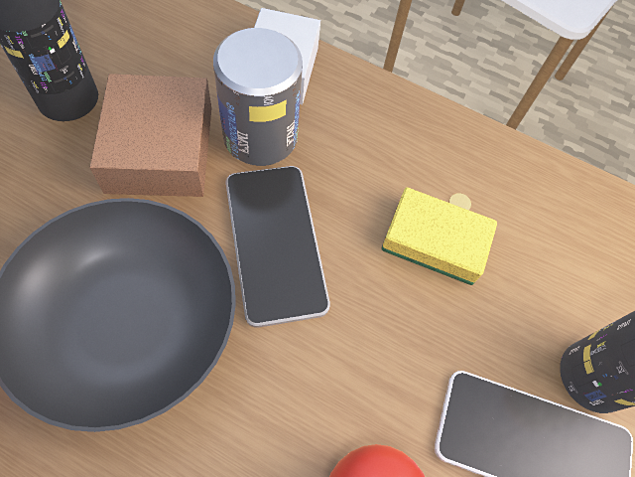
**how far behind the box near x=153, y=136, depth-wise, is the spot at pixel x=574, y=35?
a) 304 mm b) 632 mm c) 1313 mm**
b

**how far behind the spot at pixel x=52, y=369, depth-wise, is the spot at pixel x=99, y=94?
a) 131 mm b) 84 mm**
a

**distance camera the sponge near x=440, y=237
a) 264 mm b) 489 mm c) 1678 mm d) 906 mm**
b

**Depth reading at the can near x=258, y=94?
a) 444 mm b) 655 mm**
a

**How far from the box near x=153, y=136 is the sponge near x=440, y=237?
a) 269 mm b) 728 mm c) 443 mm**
a

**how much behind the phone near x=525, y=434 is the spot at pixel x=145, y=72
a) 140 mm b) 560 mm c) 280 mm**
a

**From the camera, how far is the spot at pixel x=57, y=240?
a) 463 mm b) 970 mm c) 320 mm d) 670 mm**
a

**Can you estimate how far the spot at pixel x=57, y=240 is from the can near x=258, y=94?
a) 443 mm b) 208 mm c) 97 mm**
b

